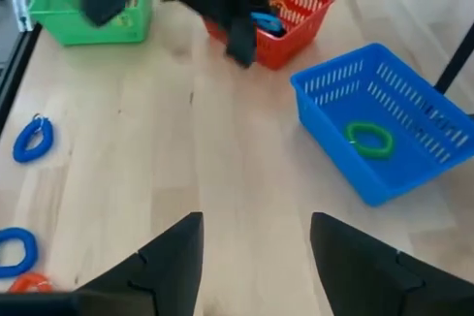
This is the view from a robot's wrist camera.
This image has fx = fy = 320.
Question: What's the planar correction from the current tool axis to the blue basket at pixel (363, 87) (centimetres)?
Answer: right: 14.1, up: 1.9

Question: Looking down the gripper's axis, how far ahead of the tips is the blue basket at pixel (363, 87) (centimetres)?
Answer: 27.9

